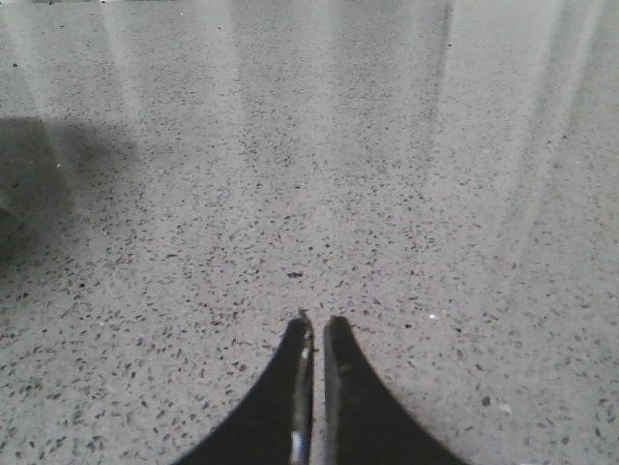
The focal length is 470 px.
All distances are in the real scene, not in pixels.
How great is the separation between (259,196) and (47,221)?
9.9 cm

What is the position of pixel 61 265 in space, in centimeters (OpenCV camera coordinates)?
(-10.5, 1.8, 19.8)

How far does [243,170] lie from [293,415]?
0.196 metres

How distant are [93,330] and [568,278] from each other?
180 mm

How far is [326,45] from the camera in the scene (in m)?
0.433

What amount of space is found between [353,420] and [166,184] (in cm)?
20.1

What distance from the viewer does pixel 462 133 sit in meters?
0.288

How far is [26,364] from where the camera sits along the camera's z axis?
0.521ft

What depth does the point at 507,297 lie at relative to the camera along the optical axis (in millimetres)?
179

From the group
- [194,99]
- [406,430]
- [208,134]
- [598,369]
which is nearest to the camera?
[406,430]

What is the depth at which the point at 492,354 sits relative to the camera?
6.26 inches

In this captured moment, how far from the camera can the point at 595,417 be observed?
0.140 meters

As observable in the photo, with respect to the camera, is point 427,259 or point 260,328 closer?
point 260,328

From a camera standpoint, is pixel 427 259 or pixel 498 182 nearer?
pixel 427 259

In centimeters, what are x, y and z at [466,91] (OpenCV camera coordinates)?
(10.9, -9.3, 34.0)

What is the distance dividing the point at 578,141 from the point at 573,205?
0.230 feet

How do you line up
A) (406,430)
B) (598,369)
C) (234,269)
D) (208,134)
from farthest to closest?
(208,134) > (234,269) > (598,369) > (406,430)

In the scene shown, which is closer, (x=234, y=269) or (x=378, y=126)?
(x=234, y=269)

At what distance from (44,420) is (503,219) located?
0.193 meters

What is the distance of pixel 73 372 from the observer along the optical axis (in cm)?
15.6

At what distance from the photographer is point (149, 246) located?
0.207 meters

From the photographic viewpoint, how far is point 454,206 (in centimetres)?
22.6

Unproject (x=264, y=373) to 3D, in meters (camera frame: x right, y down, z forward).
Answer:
(-0.009, 0.028, 0.088)
